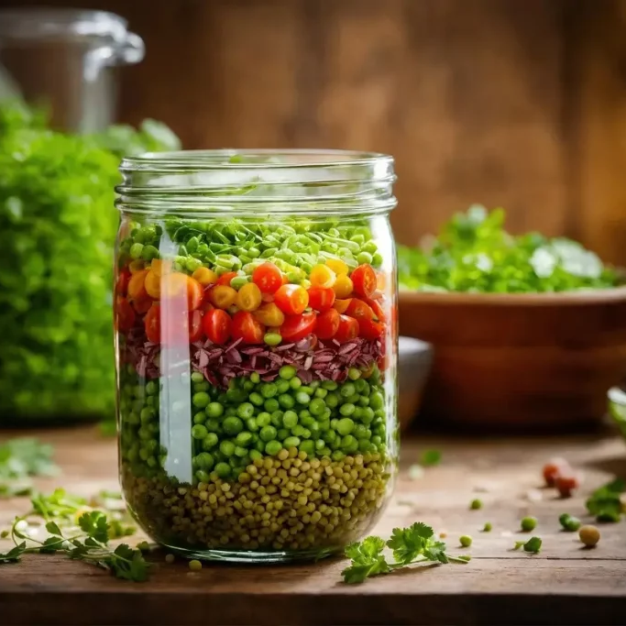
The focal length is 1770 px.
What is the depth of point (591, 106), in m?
1.025
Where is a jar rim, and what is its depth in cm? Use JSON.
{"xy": [258, 182], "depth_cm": 65.2}
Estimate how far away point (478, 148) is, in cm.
106.0
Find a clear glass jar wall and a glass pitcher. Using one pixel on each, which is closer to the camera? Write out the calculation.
Clear glass jar wall: pixel (256, 351), depth ≈ 63.8 cm
Glass pitcher: pixel (11, 209), depth ≈ 85.1 cm
Comparison: 63.8 < 85.1
Closer: clear glass jar wall
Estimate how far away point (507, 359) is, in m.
0.848
